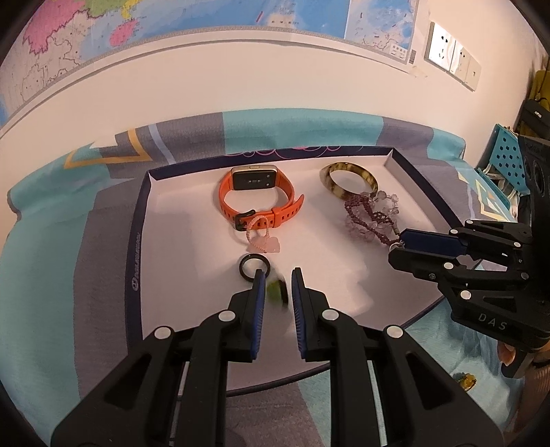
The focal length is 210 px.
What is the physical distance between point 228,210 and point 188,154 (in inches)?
5.21

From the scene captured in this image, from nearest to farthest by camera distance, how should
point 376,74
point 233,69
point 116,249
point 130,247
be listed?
point 130,247 < point 116,249 < point 233,69 < point 376,74

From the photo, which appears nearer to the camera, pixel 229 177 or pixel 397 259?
pixel 397 259

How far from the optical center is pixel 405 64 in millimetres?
230

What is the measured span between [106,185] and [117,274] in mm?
138

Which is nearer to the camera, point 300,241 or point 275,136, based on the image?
point 300,241

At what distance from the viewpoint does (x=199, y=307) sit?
127mm

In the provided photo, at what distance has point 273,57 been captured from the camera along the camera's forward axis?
20.1cm

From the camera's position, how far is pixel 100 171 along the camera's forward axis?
0.206 meters

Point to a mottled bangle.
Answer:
(347,179)

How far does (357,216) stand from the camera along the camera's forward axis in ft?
0.598

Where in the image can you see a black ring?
[252, 266]

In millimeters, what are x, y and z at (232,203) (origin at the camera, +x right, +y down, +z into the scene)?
(-40, -16, 188)

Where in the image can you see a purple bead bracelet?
[371, 216]

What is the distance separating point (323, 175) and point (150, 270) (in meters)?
0.191

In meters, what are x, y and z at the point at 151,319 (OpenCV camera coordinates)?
(-0.082, 0.064, 0.109)

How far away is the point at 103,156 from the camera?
195mm

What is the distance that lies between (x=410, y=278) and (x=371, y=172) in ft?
0.476

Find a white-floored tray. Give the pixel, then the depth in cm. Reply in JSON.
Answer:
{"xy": [136, 258], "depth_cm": 12.1}

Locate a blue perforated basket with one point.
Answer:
(505, 158)

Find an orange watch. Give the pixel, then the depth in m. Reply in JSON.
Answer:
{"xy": [256, 196], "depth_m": 0.197}

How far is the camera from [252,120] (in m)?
0.240

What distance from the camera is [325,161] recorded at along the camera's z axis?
0.750ft
